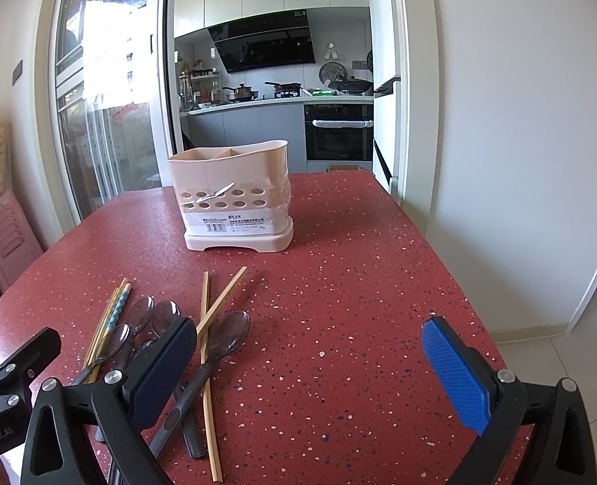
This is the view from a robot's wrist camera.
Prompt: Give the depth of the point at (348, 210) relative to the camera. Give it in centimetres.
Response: 44.8 centimetres.

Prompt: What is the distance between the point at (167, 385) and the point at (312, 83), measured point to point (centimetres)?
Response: 260.4 centimetres.

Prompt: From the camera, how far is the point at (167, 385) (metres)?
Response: 0.076 metres.

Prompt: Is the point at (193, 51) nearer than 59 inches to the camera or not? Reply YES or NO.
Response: NO.

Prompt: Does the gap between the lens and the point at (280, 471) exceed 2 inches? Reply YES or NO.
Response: YES.

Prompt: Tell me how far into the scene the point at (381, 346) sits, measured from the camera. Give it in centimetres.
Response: 20.3 centimetres.

